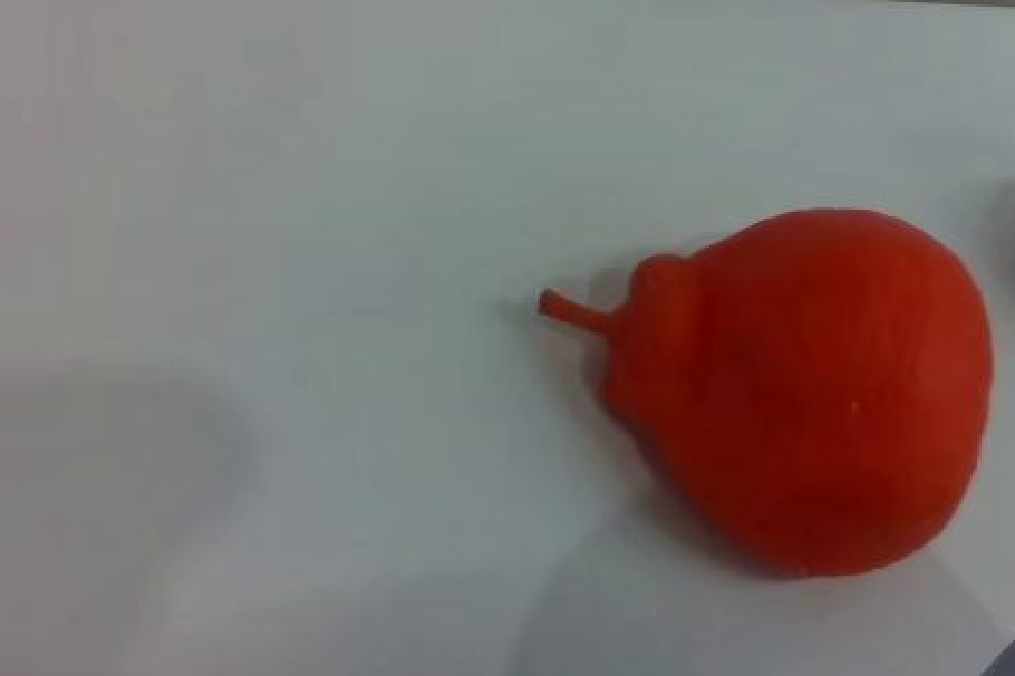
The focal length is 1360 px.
- if the fingers only open to 0.2 metres, is the red fruit near (x=801, y=364) too wide for them? (Y/N)
= N
- Tell me: right or left, which way does the red fruit near (x=801, y=364) have to move to be centred across the width of the photo?
= left
